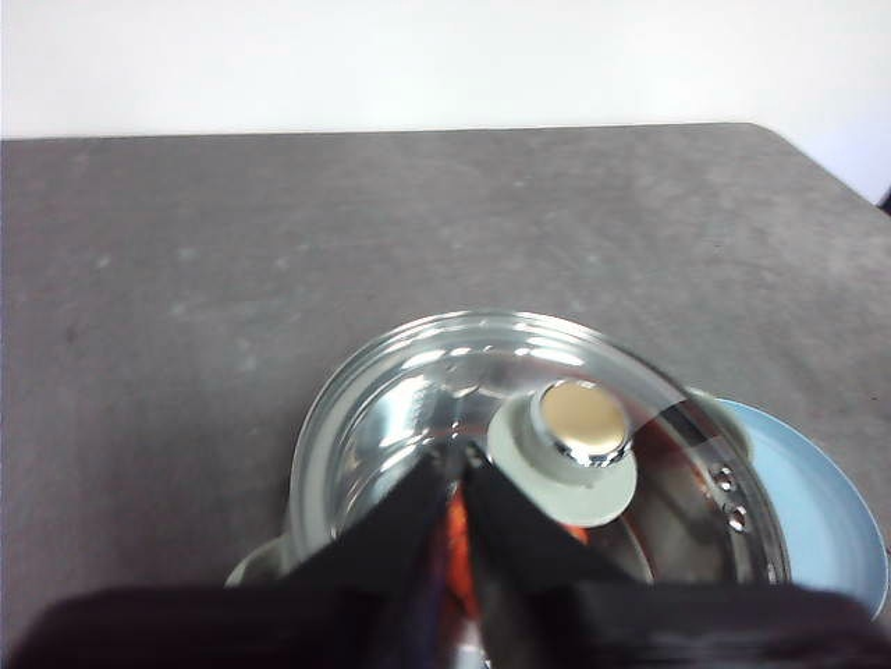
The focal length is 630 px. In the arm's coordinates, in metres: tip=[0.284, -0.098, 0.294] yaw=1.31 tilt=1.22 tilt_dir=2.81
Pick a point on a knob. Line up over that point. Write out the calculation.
Knob: pixel (565, 449)
Where the gripper would land: below the picture
Gap right in the picture ~ 0.061 m
Gap up in the picture ~ 0.078 m
Picture right, in the arm's axes = (cos(yaw), sin(yaw)) = (cos(1.31), sin(1.31)) = (0.258, 0.966)
Picture up, in the arm's axes = (-sin(yaw), cos(yaw)) = (-0.966, 0.258)
Move = gap right * picture right + gap up * picture up = 0.061 * (0.258, 0.966) + 0.078 * (-0.966, 0.258) = (-0.060, 0.079) m
Goal = tip + move = (0.284, -0.098) + (-0.060, 0.079) = (0.224, -0.019) m
Length of the move = sqrt((-0.060)**2 + 0.079**2) = 0.099 m
Lined up before moving (within 0.02 m)? 0.099 >= 0.02, so no
